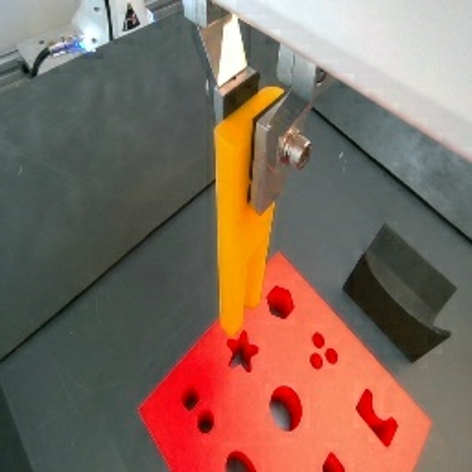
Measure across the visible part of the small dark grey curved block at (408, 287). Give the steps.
Physical size ≈ 11.0 cm
Edge pixels: (374, 322), (430, 266)
Apparent size = √((430 − 374)² + (322 − 266)²) = 79 px
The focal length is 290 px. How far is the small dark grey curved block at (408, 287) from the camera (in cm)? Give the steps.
Depth = focal length × physical size / apparent size = 290 × 11.0 / 79 = 40.4 cm
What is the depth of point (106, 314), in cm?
39.6
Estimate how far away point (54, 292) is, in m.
0.380
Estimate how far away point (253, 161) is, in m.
0.131
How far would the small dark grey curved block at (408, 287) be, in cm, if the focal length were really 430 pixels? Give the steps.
Depth = focal length × physical size / apparent size = 430 × 11.0 / 79 = 59.9 cm
